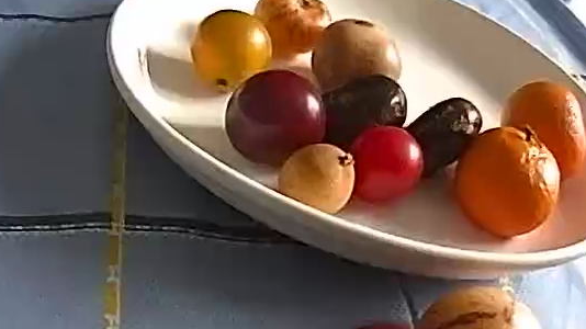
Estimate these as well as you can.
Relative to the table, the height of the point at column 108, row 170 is 0.0 centimeters.
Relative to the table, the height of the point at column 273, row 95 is 3.8 centimeters.
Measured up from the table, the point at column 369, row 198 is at 1.6 centimeters.
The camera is 17.6 centimeters above the table.
